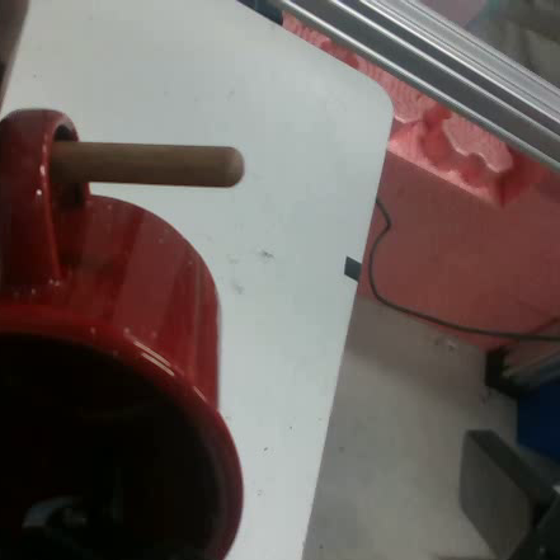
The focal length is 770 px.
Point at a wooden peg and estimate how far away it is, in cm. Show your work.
Position in the image: (160, 164)
Edges: (52, 161), (244, 168)
Size in the image = sqrt((244 - 52)**2 + (168 - 161)**2) = 192 px
Actual size ~ 4.3 cm
Depth = focal length * actual size / size in the image = 770 * 4.3 / 192 = 17.2 cm
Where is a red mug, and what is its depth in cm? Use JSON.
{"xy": [99, 330], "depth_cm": 15.8}
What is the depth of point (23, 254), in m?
0.165
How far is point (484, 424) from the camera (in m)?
1.333
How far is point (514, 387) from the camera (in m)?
1.363
